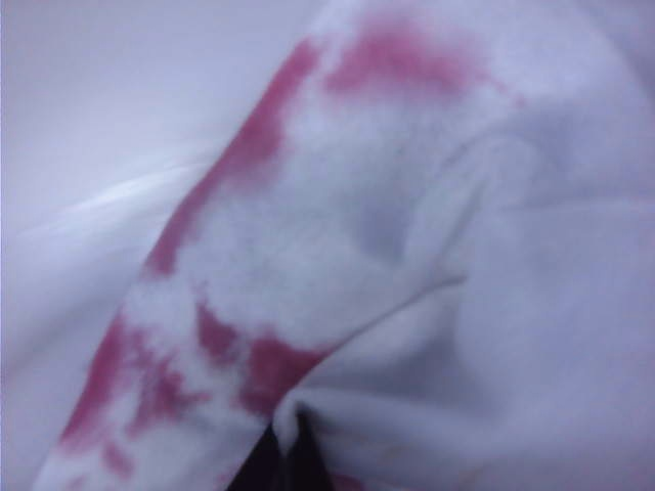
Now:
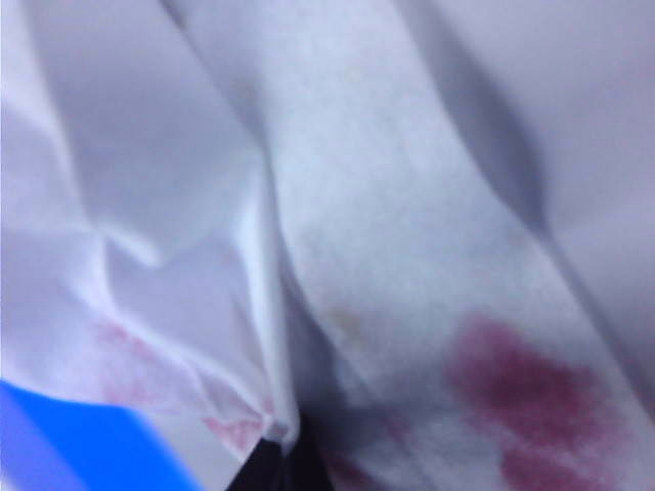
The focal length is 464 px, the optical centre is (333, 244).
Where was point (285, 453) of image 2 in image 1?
on the gripper
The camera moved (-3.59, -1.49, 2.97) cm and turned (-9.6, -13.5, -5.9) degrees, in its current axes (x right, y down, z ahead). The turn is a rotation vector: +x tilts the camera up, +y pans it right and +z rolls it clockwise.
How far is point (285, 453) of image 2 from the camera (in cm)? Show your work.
Same point in image 1: it moves with the camera, so can't triangulate
Depth: about 8.6 cm
